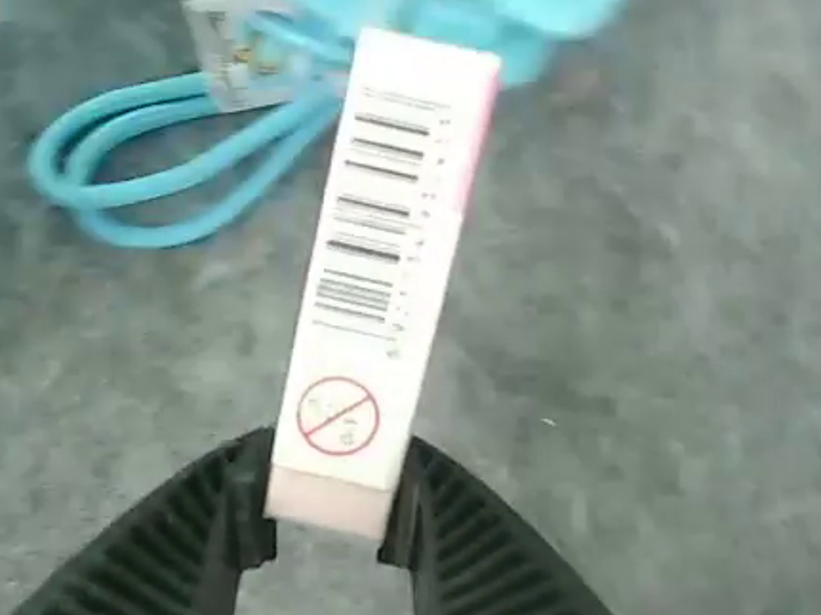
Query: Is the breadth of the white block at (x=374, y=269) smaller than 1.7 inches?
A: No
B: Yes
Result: B: Yes
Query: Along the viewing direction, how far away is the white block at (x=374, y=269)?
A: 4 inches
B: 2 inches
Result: A: 4 inches
